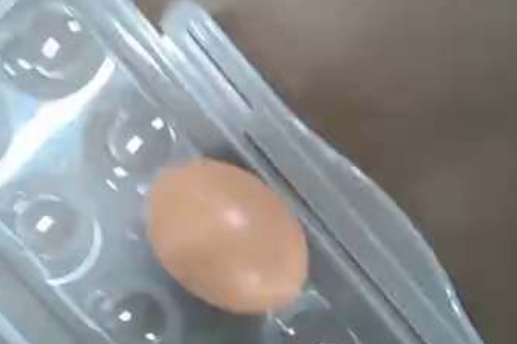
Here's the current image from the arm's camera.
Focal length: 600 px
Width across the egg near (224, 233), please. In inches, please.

I'd estimate 2.3 in.

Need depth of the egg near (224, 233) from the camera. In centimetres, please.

Somewhere near 18.3 cm.

